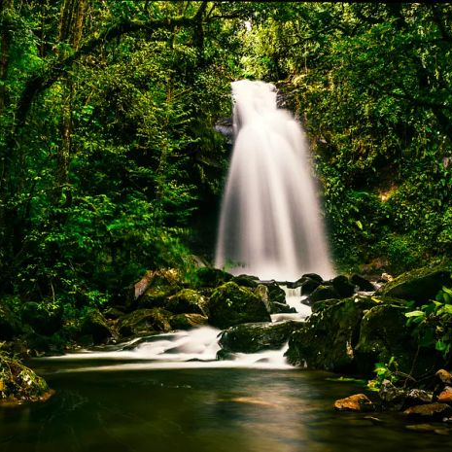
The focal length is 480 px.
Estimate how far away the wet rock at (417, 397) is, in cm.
517.6
